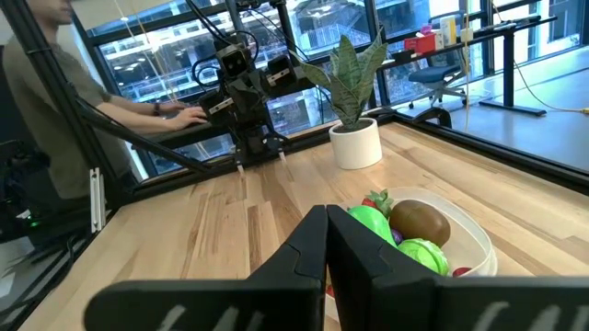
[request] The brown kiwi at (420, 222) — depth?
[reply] 0.307 m
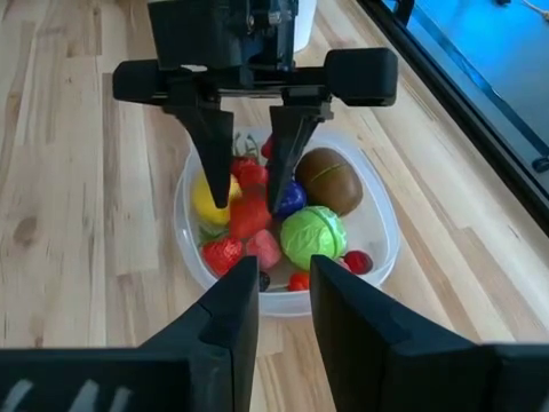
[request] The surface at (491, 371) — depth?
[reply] 0.037 m
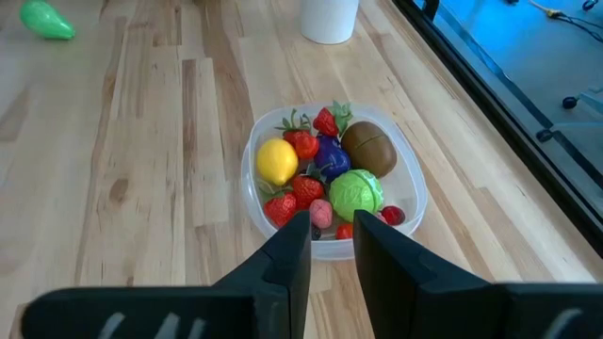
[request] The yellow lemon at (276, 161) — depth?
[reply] 0.305 m
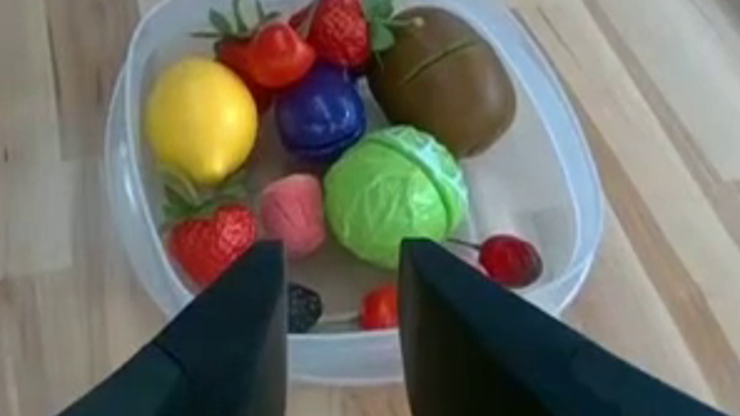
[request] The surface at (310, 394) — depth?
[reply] 0.292 m
